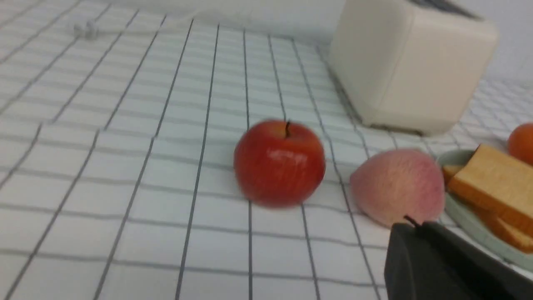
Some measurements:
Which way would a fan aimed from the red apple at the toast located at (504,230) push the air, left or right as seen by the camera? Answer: right
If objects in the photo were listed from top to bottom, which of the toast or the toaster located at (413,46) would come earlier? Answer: the toaster
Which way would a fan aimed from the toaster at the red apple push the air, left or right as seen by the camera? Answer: left
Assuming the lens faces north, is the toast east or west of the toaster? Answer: east
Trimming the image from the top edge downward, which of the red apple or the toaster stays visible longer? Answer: the red apple
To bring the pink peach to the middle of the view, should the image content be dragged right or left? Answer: left
